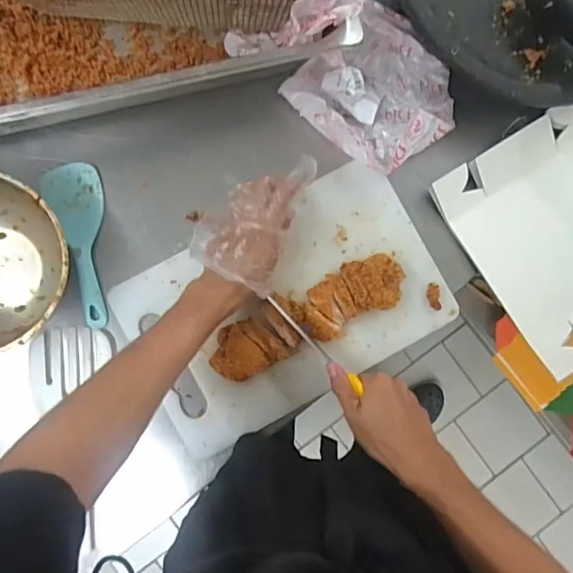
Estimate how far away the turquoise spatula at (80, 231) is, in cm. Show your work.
Edges: (51, 169), (105, 326)
True span ≈ 19.6 cm
Span in pixels = √((105 - 51)² + (326 - 169)²) = 166 px
Focal length ≈ 500 px
Depth = focal length × true span / span in pixels = 500 × 19.6 / 166 = 59.0 cm
